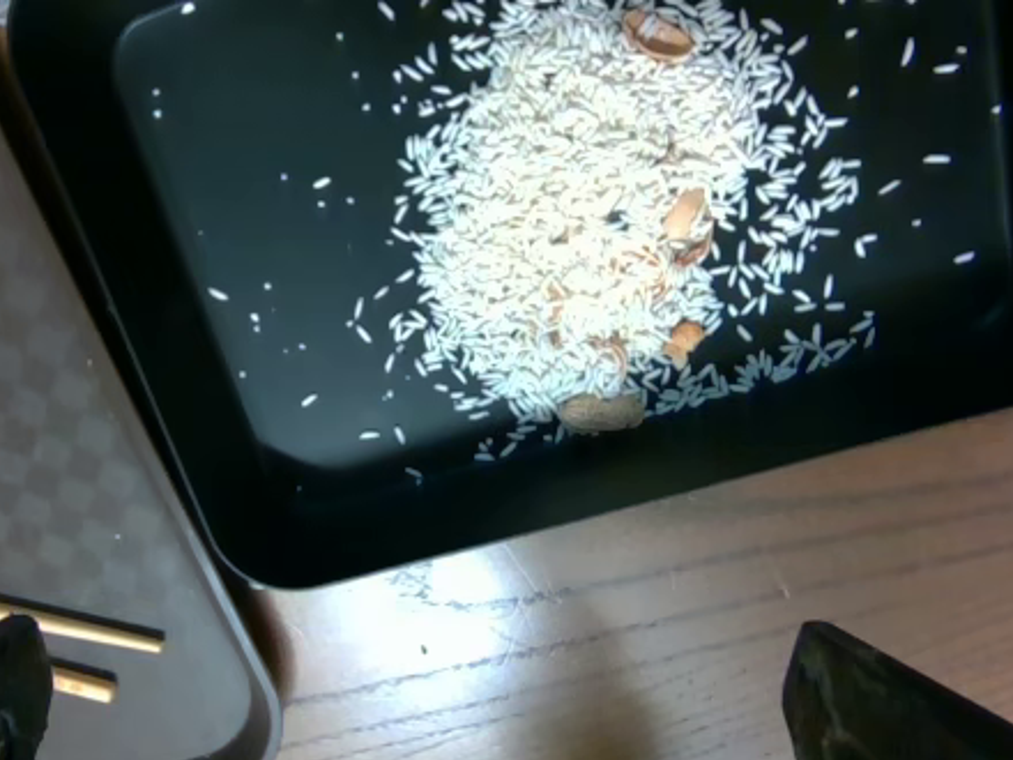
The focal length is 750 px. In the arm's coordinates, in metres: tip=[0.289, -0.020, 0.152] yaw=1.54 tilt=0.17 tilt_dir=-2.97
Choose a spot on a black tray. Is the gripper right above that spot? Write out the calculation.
Black tray: at (1009, 330)
Going straight down, the gripper lands at: (426, 387)
Offset right in the picture: about 0.186 m
Offset up in the picture: about 0.022 m
Picture right, in the arm's axes = (cos(yaw), sin(yaw)) = (cos(1.54), sin(1.54)) = (0.031, 1.000)
Picture up, in the arm's axes = (-sin(yaw), cos(yaw)) = (-1.000, 0.031)
Move = offset right * picture right + offset up * picture up = 0.186 * (0.031, 1.000) + 0.022 * (-1.000, 0.031) = (-0.016, 0.187) m
Goal = tip + move = (0.289, -0.020) + (-0.016, 0.187) = (0.273, 0.167) m
Distance to move = sqrt((-0.016)^2 + 0.187^2) = 0.188 m
Lined up (within 0.02 m)? 0.188 >= 0.02, so no
